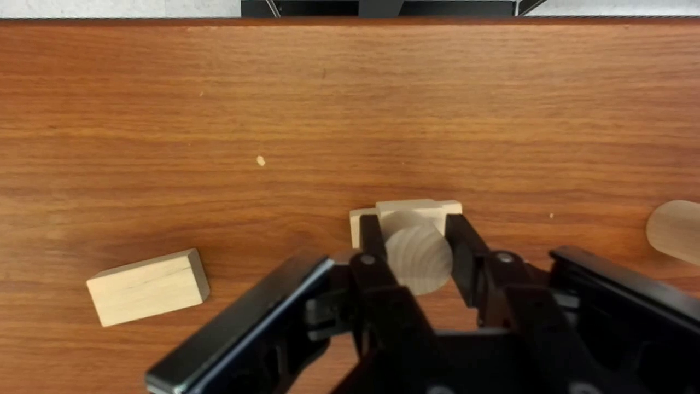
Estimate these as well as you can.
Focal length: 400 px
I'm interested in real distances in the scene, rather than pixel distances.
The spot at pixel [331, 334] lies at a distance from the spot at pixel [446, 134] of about 0.15 metres.
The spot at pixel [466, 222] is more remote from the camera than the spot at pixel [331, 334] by 0.03 metres.
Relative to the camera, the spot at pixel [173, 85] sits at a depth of 0.23 metres.
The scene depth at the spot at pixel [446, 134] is 0.23 metres.
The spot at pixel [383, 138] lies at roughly 0.23 metres from the camera.
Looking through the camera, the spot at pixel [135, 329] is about 0.25 metres away.
